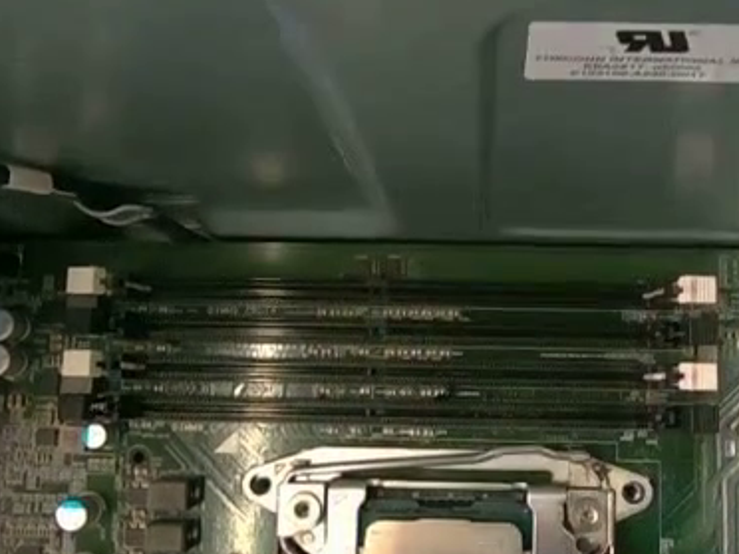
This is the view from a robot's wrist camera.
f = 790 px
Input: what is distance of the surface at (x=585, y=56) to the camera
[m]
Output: 0.098
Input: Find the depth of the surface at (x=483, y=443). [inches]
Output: 7.7
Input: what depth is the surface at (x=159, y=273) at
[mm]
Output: 213
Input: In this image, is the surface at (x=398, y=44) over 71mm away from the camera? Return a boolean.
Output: true
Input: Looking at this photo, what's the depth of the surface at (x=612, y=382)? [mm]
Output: 192
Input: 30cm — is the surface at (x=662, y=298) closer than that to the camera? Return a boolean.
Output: true
